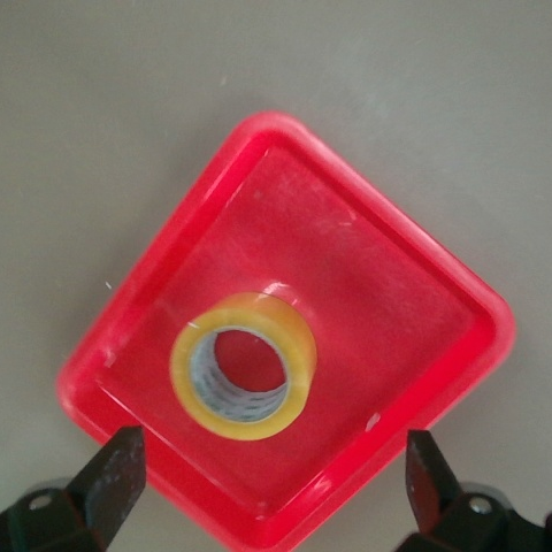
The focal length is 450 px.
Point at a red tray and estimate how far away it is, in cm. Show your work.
Pixel: (278, 219)
Edges: (153, 242), (397, 453)
Size in the image = sqrt((397 - 153)^2 + (453 - 242)^2) = 323 px
True size ≈ 26.3 cm
Distance from the camera = focal length * true size / size in the image = 450 * 26.3 / 323 = 36.6 cm
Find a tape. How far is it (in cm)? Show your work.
Pixel: (235, 413)
Edges: (185, 408), (309, 328)
Size in the image = sqrt((309 - 185)^2 + (408 - 328)^2) = 148 px
True size ≈ 11.9 cm
Distance from the camera = focal length * true size / size in the image = 450 * 11.9 / 148 = 36.2 cm
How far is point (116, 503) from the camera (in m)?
0.129
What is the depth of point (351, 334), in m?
0.376
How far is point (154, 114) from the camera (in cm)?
36.1
